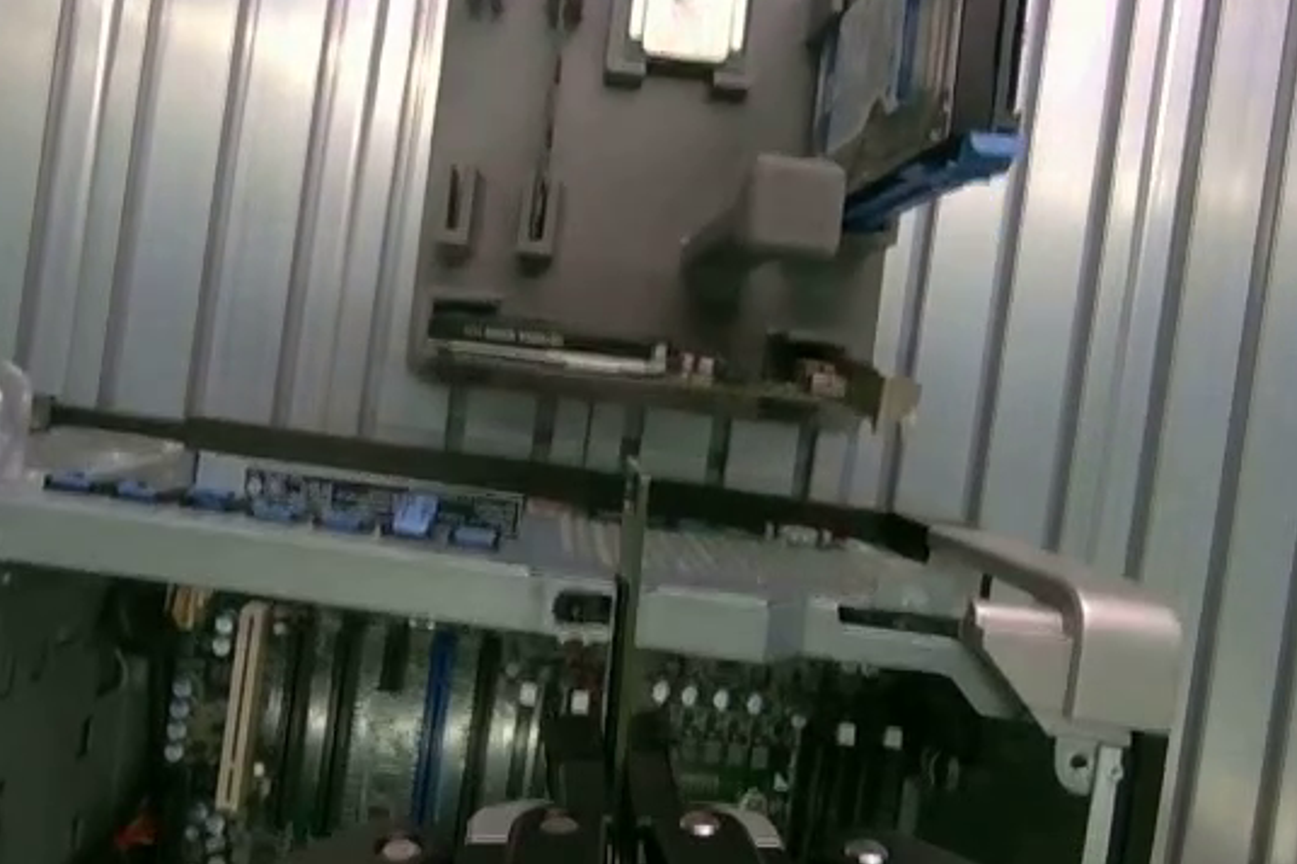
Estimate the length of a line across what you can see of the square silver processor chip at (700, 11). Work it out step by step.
Real size ≈ 4.8 cm
Endpoints: (635, 4), (746, 16)
Size in pixels = sqrt((746 - 635)^2 + (16 - 4)^2) = 112 px
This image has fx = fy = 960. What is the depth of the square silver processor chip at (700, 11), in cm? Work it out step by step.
Distance = focal length * real size / size in pixels = 960 * 4.8 / 112 = 41.1 cm
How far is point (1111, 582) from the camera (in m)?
0.288
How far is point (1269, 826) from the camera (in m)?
0.441
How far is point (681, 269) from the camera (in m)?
0.420
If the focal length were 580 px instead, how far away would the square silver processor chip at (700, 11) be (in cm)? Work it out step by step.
Distance = focal length * real size / size in pixels = 580 * 4.8 / 112 = 24.9 cm
